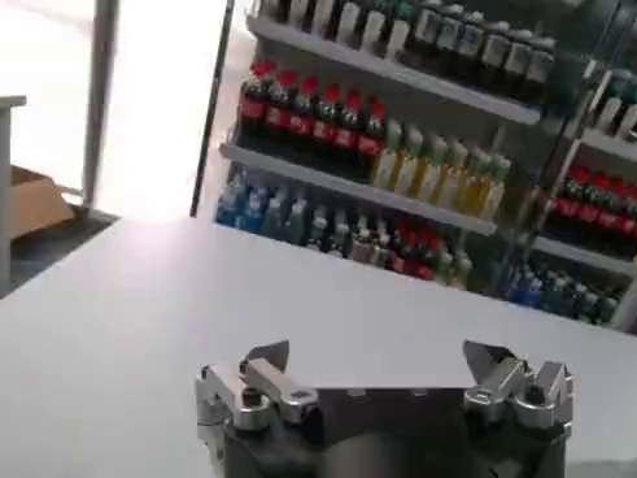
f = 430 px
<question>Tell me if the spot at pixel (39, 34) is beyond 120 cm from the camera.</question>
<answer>yes</answer>
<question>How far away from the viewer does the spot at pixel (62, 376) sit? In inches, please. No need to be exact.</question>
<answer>11</answer>
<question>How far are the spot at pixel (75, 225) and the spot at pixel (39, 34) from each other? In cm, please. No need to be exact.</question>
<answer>79</answer>
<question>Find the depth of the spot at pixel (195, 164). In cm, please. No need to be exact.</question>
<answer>197</answer>
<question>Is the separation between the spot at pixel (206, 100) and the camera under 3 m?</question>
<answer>yes</answer>
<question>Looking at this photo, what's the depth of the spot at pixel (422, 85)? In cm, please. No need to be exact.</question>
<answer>122</answer>
